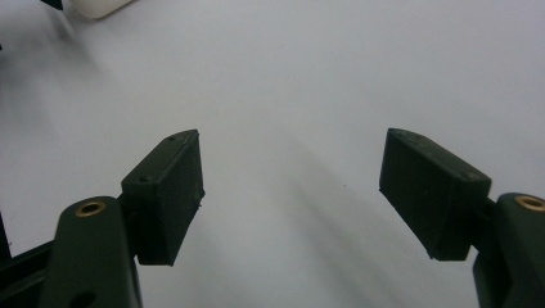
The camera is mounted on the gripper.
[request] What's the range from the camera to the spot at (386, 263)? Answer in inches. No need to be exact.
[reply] About 6 in.
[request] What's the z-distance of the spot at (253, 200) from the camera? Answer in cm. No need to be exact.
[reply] About 17 cm.
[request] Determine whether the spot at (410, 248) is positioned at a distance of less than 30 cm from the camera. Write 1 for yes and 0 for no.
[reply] 1
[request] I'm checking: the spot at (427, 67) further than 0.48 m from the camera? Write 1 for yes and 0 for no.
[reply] 0
